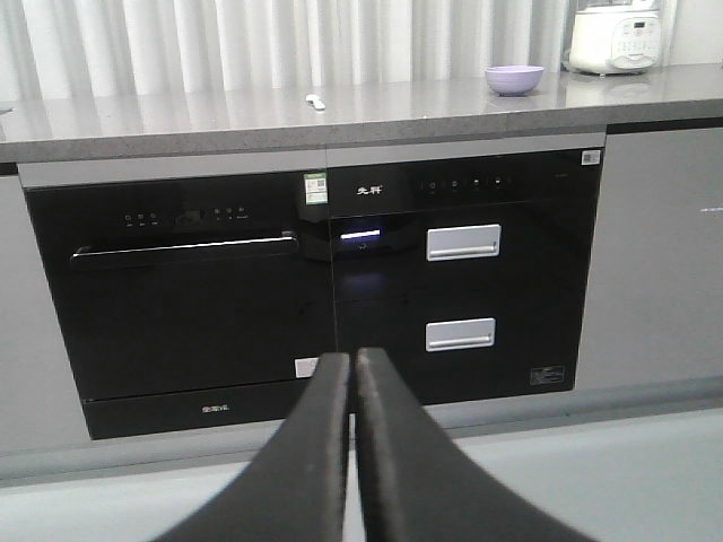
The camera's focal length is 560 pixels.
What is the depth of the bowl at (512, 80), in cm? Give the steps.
Real size ≈ 11.4 cm
Endpoints: (487, 80), (539, 80)
Apparent size = 539 - 487 = 52 px
Distance from the camera = focal length · real size / apparent size = 560 · 11.4 / 52 = 122.8 cm
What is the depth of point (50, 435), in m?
1.308
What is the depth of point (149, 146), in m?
1.078
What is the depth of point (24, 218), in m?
1.102
